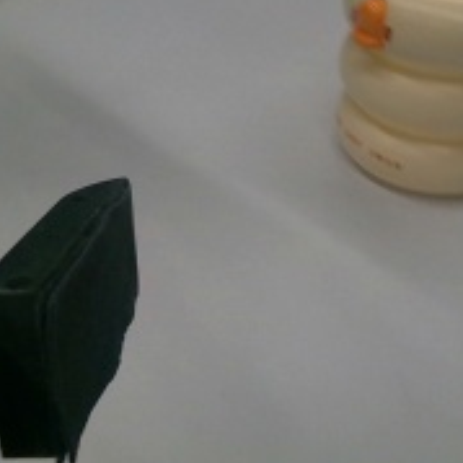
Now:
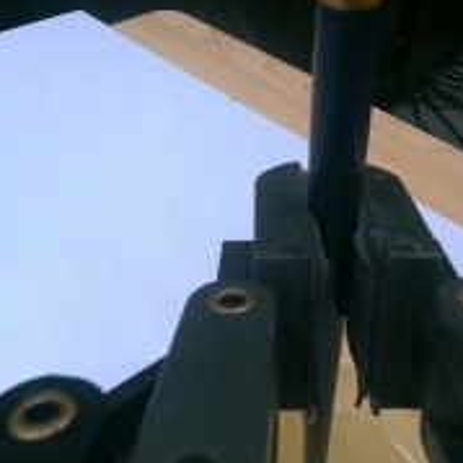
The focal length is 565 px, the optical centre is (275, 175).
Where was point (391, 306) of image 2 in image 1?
on the gripper
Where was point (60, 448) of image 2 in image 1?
on the gripper
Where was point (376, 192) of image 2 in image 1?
on the gripper
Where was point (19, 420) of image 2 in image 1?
on the gripper
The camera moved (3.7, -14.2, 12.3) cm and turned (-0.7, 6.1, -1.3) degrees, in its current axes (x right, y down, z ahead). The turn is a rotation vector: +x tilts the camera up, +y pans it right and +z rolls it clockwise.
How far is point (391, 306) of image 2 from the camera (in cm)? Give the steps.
Match in image 1: it moves with the camera, so can't triangulate
Depth by eye ≈ 7.9 cm
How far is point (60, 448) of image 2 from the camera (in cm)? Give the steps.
Match in image 1: it moves with the camera, so can't triangulate
Depth by eye ≈ 5.2 cm
